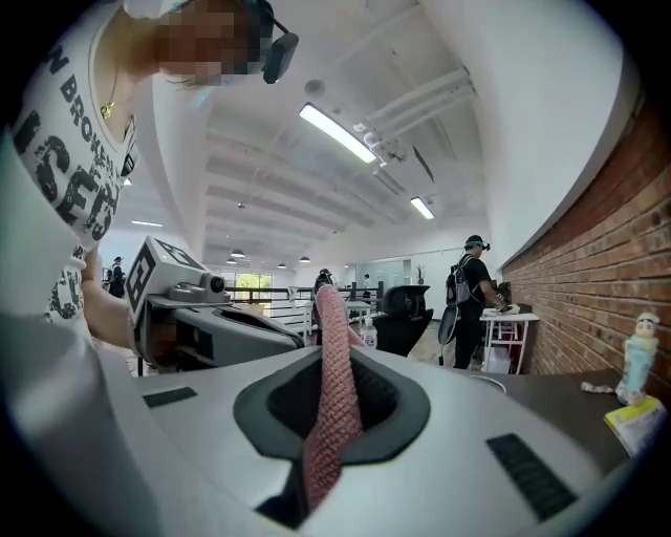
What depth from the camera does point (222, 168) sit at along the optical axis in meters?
2.565

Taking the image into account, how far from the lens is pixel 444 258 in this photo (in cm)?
434.0

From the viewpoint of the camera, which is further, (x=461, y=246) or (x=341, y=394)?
(x=461, y=246)

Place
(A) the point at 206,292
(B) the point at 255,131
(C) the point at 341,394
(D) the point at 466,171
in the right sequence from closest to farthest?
1. (C) the point at 341,394
2. (A) the point at 206,292
3. (B) the point at 255,131
4. (D) the point at 466,171

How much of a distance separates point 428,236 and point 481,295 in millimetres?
3938

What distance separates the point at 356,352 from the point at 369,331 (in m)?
0.594

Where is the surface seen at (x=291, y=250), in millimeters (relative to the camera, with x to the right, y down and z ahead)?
(-1691, -620, 5792)

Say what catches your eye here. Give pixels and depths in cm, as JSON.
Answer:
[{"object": "pink cloth", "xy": [333, 389], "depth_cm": 7.0}]

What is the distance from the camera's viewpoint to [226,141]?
5.723ft

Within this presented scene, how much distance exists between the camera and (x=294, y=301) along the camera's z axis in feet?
10.554

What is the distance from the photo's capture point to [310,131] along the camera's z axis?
6.588 feet

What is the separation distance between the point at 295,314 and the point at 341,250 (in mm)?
3305

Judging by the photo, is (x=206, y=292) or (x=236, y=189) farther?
(x=236, y=189)

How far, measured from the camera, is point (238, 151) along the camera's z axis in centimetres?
227.8

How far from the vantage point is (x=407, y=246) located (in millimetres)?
5095

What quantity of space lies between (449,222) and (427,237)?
0.838 meters

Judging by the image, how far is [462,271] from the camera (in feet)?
4.655

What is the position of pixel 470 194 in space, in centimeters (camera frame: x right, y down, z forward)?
(322.5, -174.6, 295.6)
